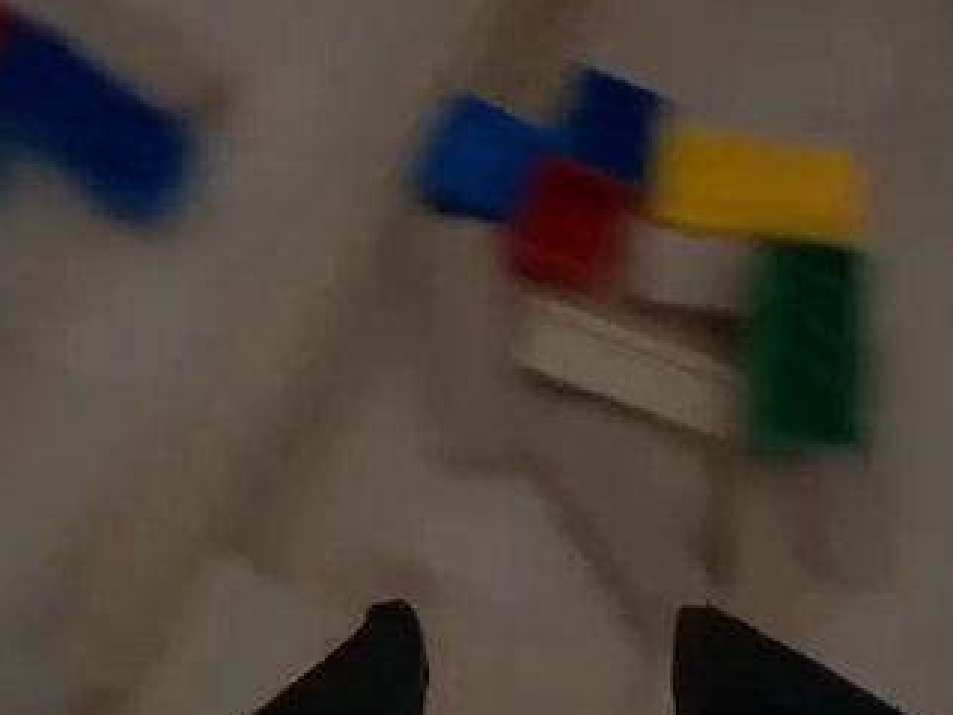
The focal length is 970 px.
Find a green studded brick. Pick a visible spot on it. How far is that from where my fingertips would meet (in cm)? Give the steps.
Where the fingertips would meet: at (563, 660), depth ≈ 11.0 cm
Green studded brick: at (808, 338), depth ≈ 28.4 cm
Ahead = object depth − fingertip depth = 28.4 − 11.0 = 17.4 cm
Right of the fingertips ≈ 8.9 cm
Down from the fingertips ≈ -6.4 cm
Total distance = √(ahead² + right² + down²) = √(17.4² + 8.9² + (-6.4)²) = 20.6 cm
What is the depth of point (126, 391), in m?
0.304
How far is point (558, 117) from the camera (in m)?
0.305
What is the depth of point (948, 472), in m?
0.320
